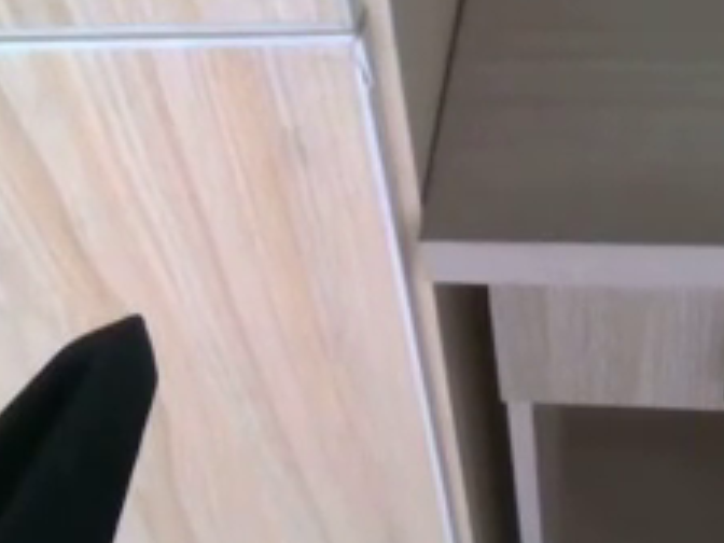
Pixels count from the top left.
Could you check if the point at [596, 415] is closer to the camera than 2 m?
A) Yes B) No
A
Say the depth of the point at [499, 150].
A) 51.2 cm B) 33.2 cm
A
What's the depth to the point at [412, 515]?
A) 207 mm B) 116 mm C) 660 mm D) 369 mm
C
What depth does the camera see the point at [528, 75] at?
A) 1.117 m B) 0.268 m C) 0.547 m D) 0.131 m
C
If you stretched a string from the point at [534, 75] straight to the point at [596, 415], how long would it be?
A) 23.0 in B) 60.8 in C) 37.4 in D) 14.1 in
A
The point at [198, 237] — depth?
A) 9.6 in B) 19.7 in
B
